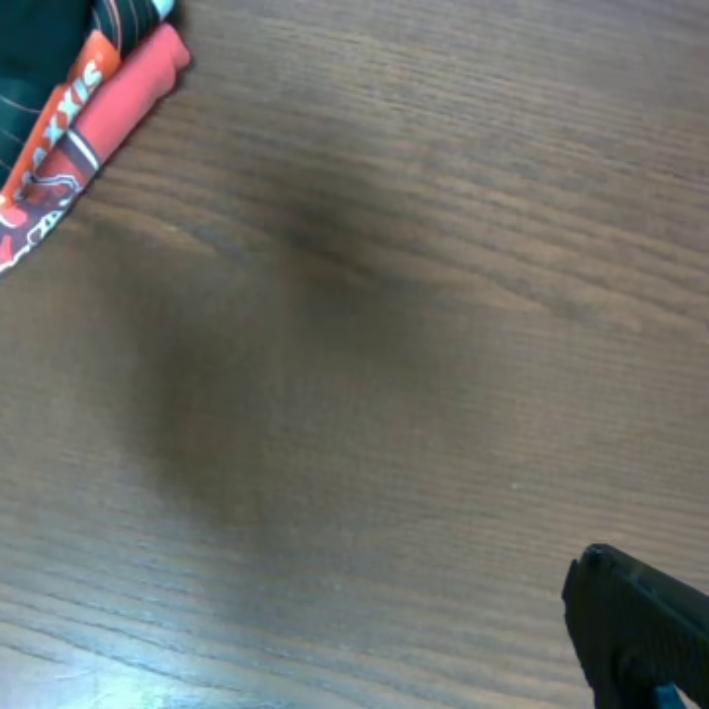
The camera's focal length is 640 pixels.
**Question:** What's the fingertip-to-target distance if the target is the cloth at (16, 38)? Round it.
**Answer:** 22 centimeters

